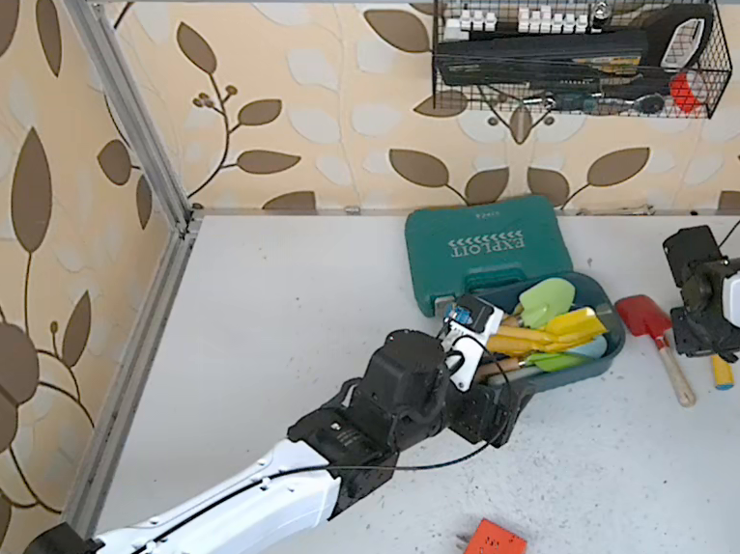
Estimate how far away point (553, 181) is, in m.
1.222
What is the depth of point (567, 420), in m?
0.983
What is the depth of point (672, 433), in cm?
96.9
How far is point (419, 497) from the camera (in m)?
0.918
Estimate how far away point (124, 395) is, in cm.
106.8
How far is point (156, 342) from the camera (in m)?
1.087
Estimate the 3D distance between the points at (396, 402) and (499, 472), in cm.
35.8
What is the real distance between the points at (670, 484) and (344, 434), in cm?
50.2
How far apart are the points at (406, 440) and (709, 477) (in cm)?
47.1
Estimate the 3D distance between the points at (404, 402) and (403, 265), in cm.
52.2
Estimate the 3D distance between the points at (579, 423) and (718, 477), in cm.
19.1
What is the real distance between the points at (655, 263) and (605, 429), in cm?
32.6
